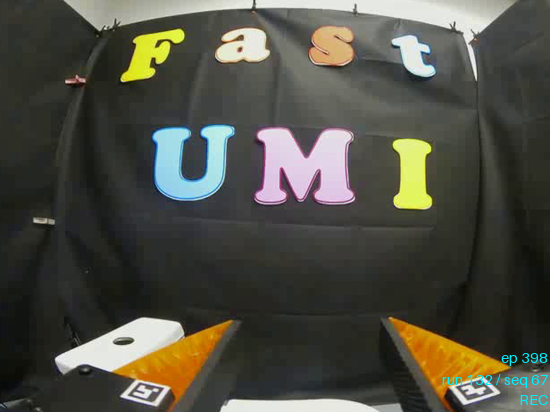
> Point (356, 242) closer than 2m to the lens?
yes
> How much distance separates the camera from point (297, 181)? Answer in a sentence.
In this image, the depth of point (297, 181) is roughly 1.030m.
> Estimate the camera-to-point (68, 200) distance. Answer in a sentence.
In camera coordinates, point (68, 200) has a depth of 1.026m.
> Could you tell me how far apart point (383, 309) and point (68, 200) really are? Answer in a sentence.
Point (68, 200) lies at a distance from point (383, 309) of about 1.356m.
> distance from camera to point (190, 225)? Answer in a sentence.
Seen from the camera, point (190, 225) lies at a depth of 1.012m.
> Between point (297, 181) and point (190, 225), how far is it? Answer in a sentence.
The straight-line distance between point (190, 225) and point (297, 181) is 0.421m.
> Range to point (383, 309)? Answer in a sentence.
In this image, the depth of point (383, 309) is roughly 0.954m.
